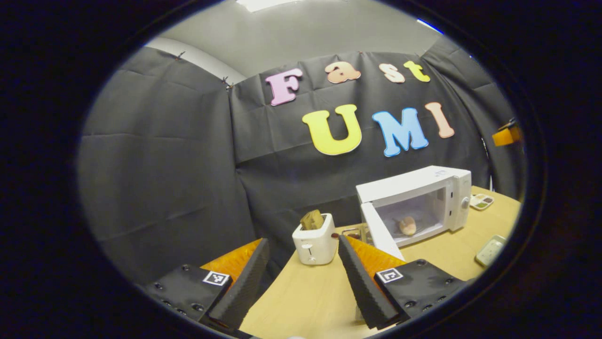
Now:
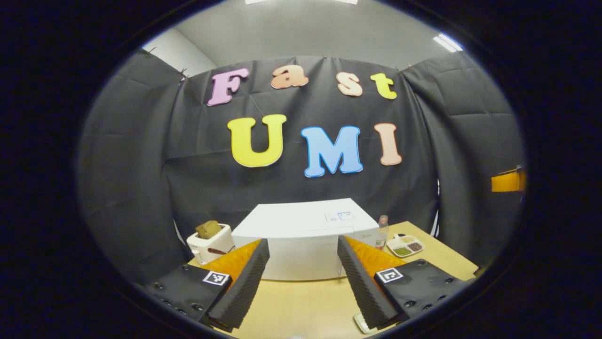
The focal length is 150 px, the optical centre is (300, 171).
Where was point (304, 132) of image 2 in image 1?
[375, 117]
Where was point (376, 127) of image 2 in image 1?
[426, 106]
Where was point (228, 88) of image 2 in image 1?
[288, 87]
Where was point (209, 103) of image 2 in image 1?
[274, 103]
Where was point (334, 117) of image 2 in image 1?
[392, 101]
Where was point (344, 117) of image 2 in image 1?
[400, 101]
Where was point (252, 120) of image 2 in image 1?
[326, 112]
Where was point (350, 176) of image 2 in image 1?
[420, 151]
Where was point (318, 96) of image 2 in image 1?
[373, 85]
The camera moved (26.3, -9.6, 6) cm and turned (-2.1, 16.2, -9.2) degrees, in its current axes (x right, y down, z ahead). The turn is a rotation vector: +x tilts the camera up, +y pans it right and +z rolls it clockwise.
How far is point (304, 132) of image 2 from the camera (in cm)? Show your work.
In image 1: (375, 117)
Lens distortion: too large to triangulate
Depth by eye ≈ 83.0 cm
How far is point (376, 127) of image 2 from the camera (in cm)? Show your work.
In image 1: (426, 106)
Lens distortion: too large to triangulate
Depth by eye ≈ 86.5 cm
